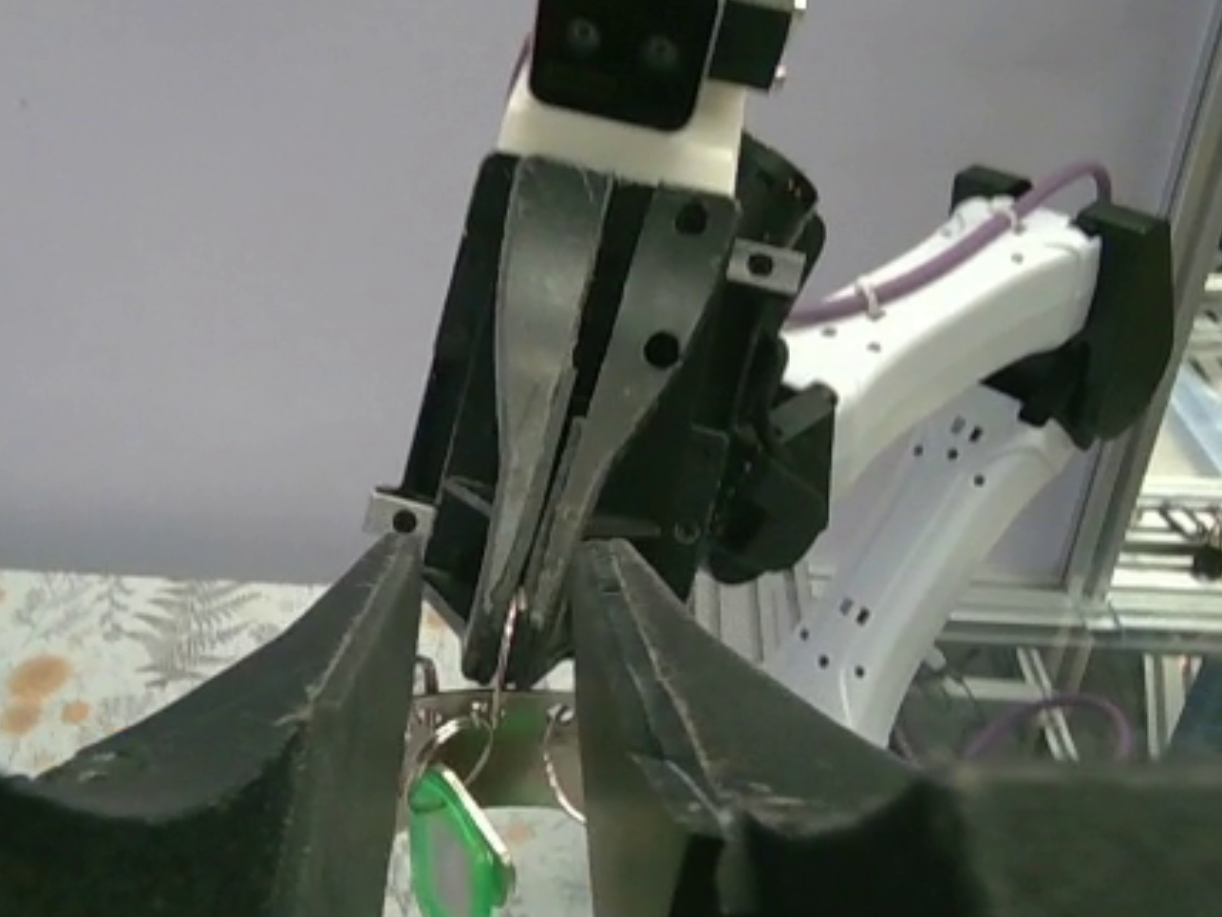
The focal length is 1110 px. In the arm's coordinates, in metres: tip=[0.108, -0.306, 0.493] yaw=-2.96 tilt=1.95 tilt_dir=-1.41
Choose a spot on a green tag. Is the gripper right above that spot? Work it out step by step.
Green tag: pixel (462, 875)
Going straight down, the gripper lands at: (501, 819)
Offset right in the image: about -0.006 m
Offset up in the image: about -0.001 m
Image right, in the arm's axes = (cos(yaw), sin(yaw)) = (cos(-2.96), sin(-2.96)) = (-0.984, -0.181)
Image up, in the arm's axes = (-sin(yaw), cos(yaw)) = (0.181, -0.984)
Move = offset right * image right + offset up * image up = -0.006 * (-0.984, -0.181) + (-0.001) * (0.181, -0.984) = (0.006, 0.002) m
New position = tip + move = (0.108, -0.306) + (0.006, 0.002) = (0.114, -0.304) m
Distance to move = sqrt(0.006^2 + 0.002^2) = 0.006 m
Lined up (within 0.02 m)? 0.006 < 0.02, so yes
